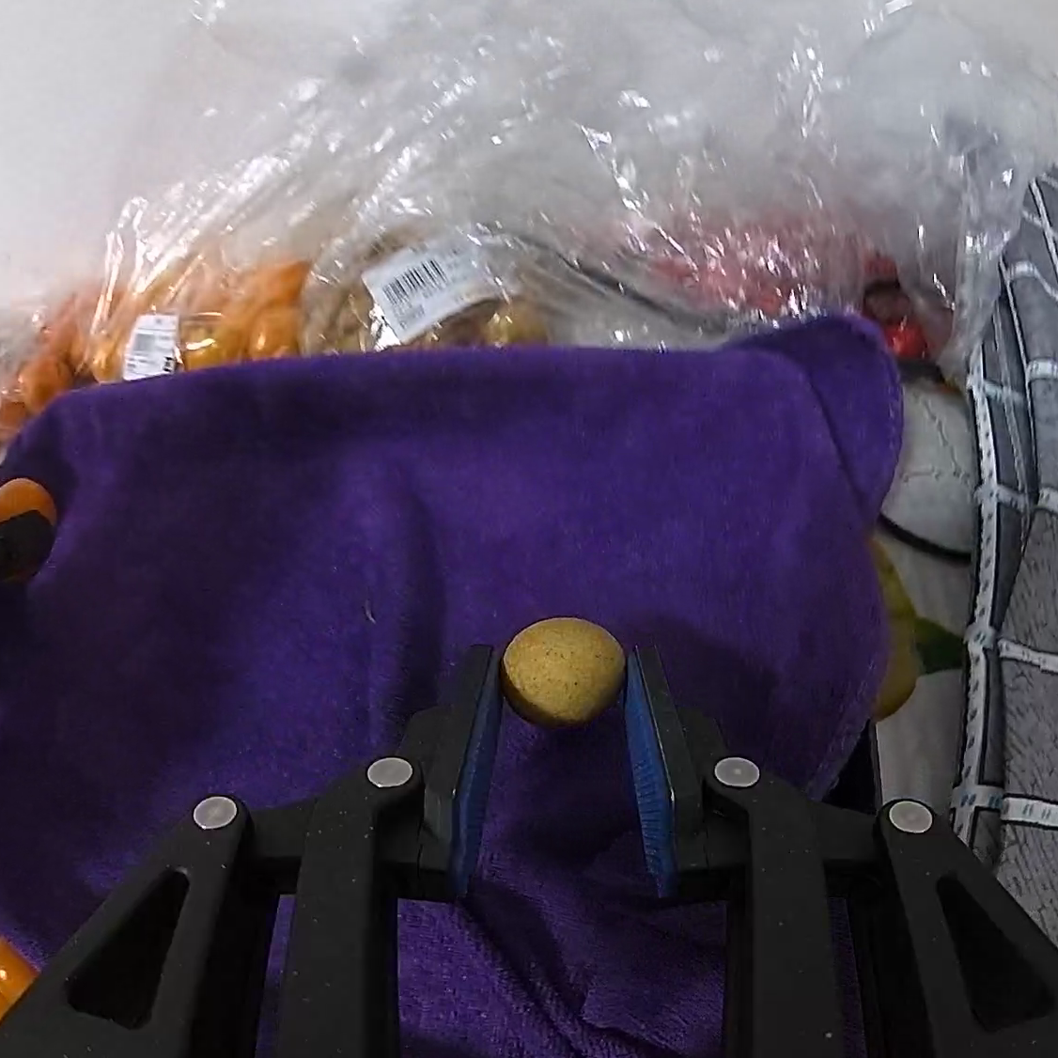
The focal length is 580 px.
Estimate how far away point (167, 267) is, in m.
0.240
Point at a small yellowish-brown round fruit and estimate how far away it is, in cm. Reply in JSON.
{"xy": [564, 666], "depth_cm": 11.2}
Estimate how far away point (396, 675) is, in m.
0.140
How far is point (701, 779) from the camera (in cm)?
7.5
